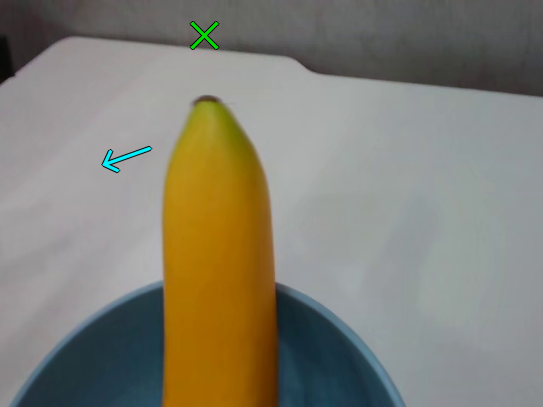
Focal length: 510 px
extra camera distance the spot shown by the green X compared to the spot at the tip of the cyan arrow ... 11 cm
